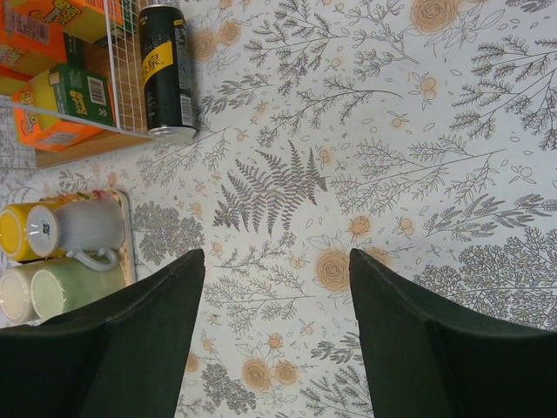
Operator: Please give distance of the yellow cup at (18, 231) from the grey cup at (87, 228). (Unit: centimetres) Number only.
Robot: 10.8
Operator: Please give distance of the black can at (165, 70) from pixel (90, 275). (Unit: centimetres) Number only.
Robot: 29.0
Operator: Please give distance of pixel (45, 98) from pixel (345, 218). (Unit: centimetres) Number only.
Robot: 41.0
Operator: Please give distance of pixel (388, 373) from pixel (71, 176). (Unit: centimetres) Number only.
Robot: 59.6
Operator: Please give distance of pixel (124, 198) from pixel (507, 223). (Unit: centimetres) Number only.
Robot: 46.7
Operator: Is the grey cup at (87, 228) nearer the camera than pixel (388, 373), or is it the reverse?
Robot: pixel (388, 373)
